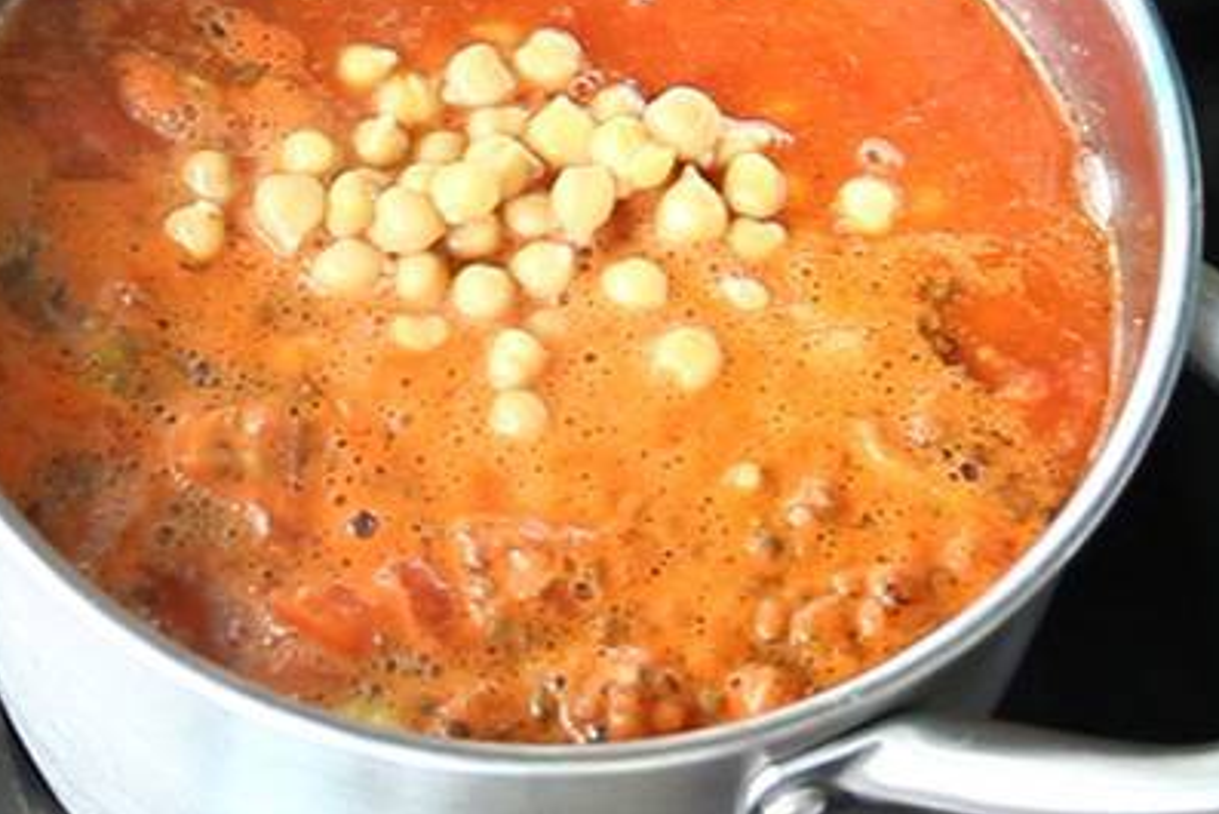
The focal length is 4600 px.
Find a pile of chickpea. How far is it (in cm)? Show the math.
Pixel: (511, 201)
Edges: (173, 213), (898, 207)
Span in the image = √((898 − 173)² + (213 − 207)²) = 725 px
Actual span ≈ 13.2 cm
Distance = focal length × actual span ÷ span in the image = 4600 × 13.2 ÷ 725 = 83.8 cm
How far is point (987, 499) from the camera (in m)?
0.813
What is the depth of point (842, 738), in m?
0.726
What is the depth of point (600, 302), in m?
0.833
